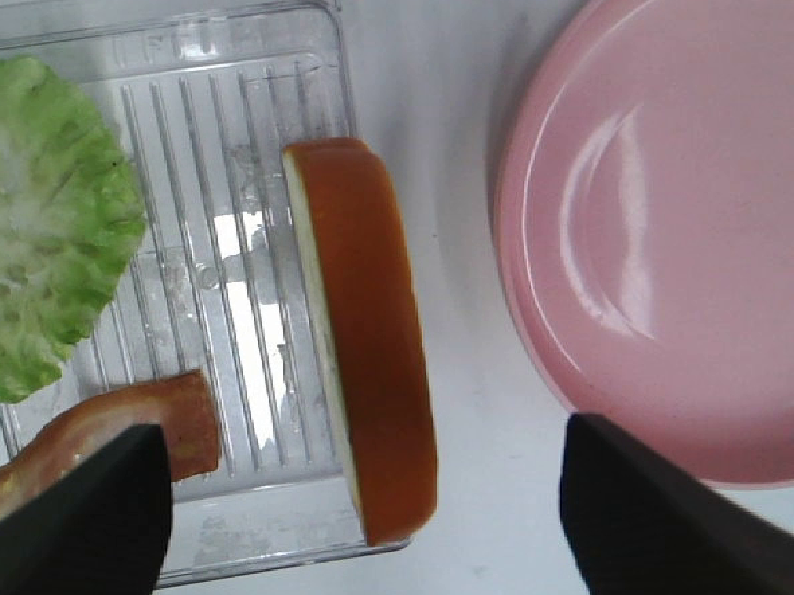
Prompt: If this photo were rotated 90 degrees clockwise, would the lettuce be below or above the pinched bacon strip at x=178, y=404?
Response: above

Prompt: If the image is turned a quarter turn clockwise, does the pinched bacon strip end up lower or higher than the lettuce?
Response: lower

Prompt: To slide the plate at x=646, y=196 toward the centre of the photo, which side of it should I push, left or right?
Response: right

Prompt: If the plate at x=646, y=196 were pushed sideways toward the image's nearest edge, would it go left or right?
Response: right

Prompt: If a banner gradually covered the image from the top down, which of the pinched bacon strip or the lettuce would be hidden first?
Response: the lettuce

